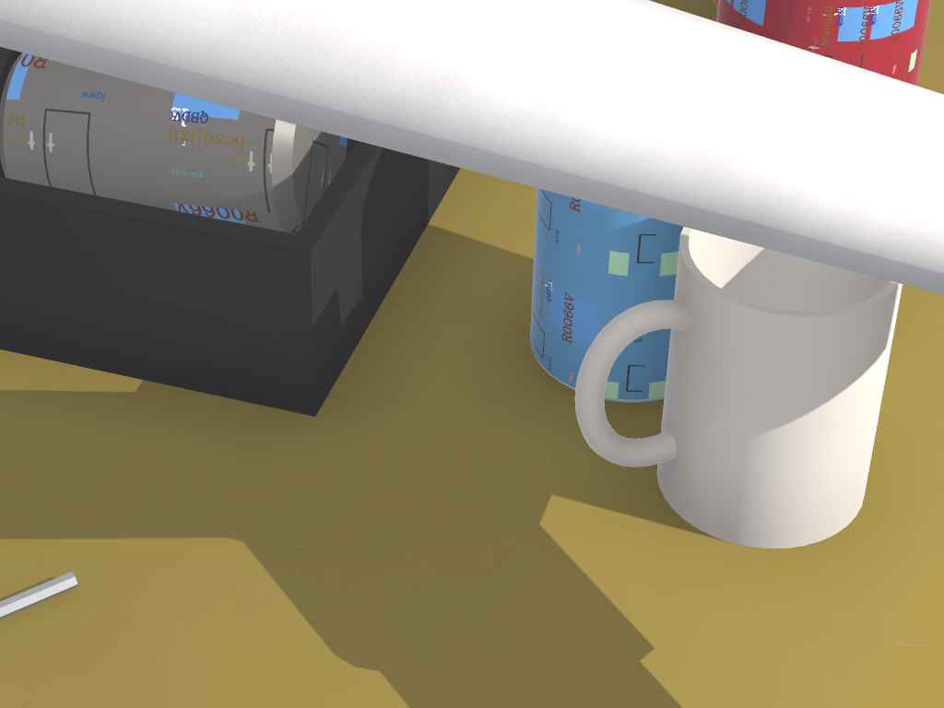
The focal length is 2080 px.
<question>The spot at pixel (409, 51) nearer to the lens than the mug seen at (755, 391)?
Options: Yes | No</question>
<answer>Yes</answer>
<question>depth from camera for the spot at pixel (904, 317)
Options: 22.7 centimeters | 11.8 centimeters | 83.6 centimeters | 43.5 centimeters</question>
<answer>83.6 centimeters</answer>
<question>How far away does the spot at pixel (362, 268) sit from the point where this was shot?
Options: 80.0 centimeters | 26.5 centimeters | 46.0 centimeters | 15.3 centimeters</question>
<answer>80.0 centimeters</answer>
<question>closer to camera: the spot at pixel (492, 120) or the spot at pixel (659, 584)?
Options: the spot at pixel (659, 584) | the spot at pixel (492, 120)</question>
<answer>the spot at pixel (492, 120)</answer>
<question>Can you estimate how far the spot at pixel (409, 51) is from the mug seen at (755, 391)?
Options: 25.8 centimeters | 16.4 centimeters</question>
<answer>25.8 centimeters</answer>
